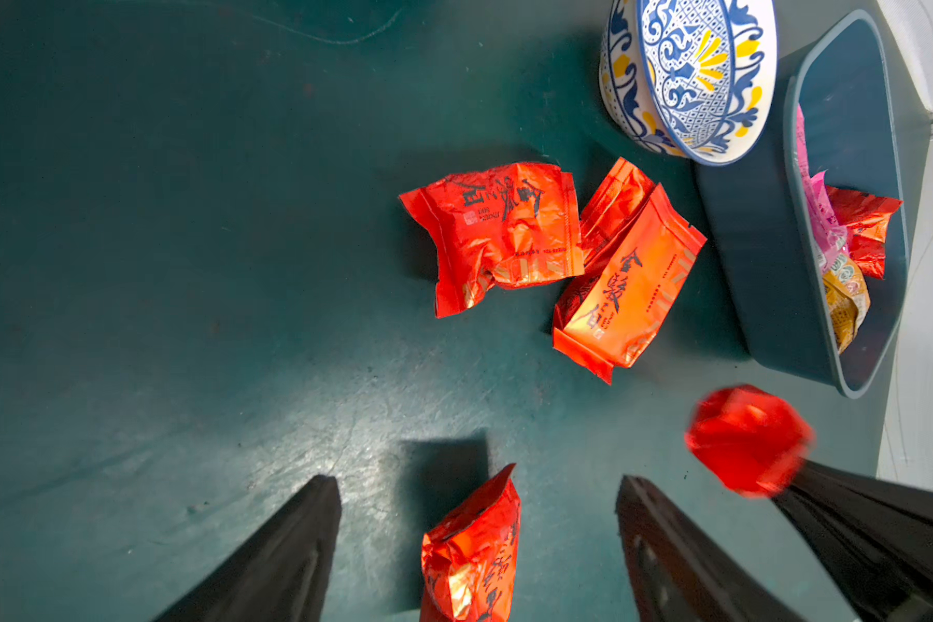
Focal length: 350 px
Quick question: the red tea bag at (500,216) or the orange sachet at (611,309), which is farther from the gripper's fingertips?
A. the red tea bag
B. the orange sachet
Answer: B.
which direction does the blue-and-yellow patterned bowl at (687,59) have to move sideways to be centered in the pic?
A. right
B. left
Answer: B.
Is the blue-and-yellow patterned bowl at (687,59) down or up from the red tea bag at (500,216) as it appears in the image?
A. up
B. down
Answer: A.
